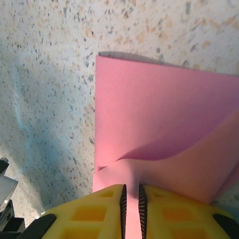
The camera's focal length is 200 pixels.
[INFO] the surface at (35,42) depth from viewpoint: 12.6 centimetres
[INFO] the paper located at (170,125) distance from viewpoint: 7.3 centimetres
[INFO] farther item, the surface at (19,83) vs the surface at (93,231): the surface at (19,83)
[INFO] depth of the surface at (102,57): 8.8 centimetres
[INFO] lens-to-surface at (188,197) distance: 7.3 centimetres
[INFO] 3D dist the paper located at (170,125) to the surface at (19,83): 13.3 centimetres
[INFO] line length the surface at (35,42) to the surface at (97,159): 8.3 centimetres
